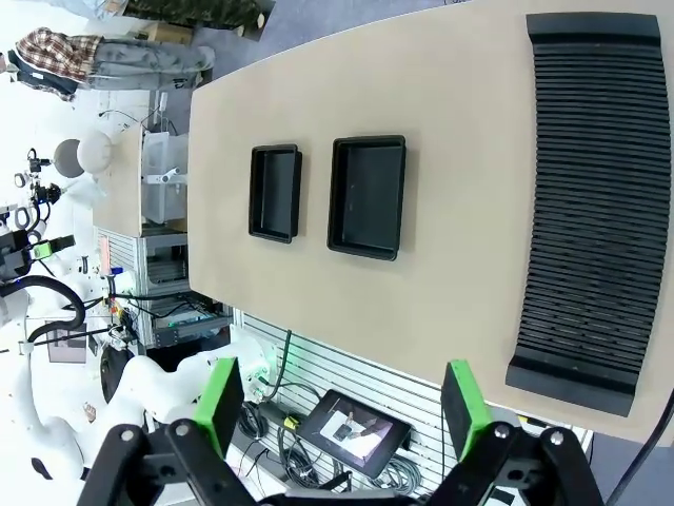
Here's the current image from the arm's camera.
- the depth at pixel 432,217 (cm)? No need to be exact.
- 55cm.
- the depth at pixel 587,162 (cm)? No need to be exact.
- 37cm.
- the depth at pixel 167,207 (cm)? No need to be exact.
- 204cm.
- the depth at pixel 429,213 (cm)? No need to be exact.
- 55cm.
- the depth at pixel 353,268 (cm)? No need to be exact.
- 66cm.
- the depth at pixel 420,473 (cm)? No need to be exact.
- 76cm.
